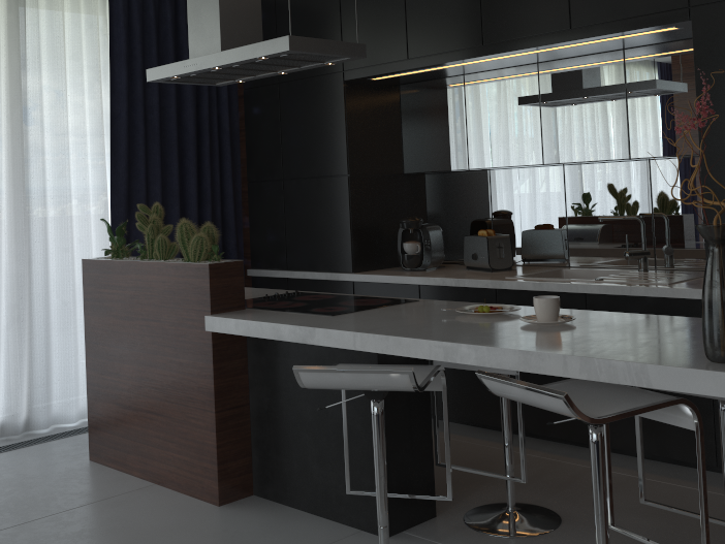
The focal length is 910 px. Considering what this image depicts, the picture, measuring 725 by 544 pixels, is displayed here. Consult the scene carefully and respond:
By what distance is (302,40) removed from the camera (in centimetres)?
359

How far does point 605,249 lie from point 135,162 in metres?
2.72

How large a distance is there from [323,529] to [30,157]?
2.74 meters

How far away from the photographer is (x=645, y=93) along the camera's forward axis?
440cm

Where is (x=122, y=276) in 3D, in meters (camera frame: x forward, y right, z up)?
(4.13, -1.09, -0.02)

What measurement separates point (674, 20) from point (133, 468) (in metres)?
3.05

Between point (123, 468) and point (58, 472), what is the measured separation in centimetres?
32

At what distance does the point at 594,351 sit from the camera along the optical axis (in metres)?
2.54

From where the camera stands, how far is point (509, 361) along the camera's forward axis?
264 centimetres

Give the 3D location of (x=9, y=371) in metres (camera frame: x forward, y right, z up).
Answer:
(4.92, -1.89, -0.53)

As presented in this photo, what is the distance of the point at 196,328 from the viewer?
375 centimetres

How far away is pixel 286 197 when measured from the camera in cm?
560

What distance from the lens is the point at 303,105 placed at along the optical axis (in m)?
5.42

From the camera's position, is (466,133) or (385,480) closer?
(385,480)

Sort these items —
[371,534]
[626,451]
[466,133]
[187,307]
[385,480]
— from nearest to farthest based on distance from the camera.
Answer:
[385,480] < [371,534] < [187,307] < [626,451] < [466,133]

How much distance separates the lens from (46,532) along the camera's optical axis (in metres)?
3.53

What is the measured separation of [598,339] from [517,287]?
1707 mm

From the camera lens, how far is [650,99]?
439 cm

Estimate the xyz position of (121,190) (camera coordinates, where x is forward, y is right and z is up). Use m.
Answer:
(5.26, -1.41, 0.47)

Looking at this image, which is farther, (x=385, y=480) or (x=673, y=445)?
(x=673, y=445)

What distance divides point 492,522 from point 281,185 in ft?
9.18

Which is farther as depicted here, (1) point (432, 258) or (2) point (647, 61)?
(1) point (432, 258)

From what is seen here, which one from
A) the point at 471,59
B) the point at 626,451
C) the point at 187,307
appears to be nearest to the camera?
the point at 187,307
